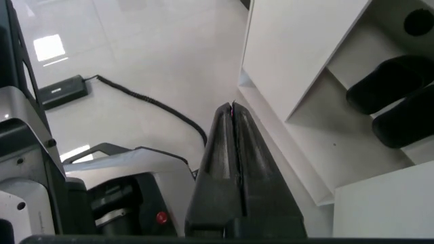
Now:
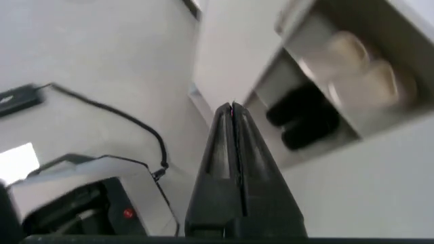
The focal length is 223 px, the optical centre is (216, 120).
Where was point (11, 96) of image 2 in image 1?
[59, 89]
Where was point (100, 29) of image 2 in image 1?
[146, 22]
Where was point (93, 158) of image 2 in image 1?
[128, 150]
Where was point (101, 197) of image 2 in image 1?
[133, 195]
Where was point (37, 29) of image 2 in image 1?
[90, 26]
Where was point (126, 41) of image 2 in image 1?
[171, 32]
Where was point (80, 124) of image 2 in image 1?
[121, 116]
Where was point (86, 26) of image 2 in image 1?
[134, 21]
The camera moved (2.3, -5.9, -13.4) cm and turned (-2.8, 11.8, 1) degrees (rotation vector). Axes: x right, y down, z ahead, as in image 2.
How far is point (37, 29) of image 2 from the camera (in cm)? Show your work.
Match in image 1: (90, 26)
Lens distortion: small
With the camera's turn undone = (90, 26) rotated by (2.8, -11.8, -1) degrees = (14, -1)
Shift in y = -1 − 29 = -30 px
Pixels from centre = -1 − 120 = -121 px
Depth = (focal length × move down − pixels from centre × move ahead) ÷ shift = (223 × (-5.9) − (-121) × (-13.4)) ÷ (-30) = (-1315.7 − 1621.4) ÷ (-30) = -2937.1 ÷ (-30) = 97.9 cm
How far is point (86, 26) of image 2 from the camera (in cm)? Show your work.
Match in image 1: (134, 21)
Lens distortion: small
With the camera's turn undone = (134, 21) rotated by (2.8, -11.8, -1) degrees = (72, -2)
Shift in y = -2 − 26 = -28 px
Pixels from centre = -2 − 120 = -122 px
Depth = (focal length × move down − pixels from centre × move ahead) ÷ shift = (223 × (-5.9) − (-122) × (-13.4)) ÷ (-28) = (-1315.7 − 1634.8) ÷ (-28) = -2950.5 ÷ (-28) = 105.4 cm
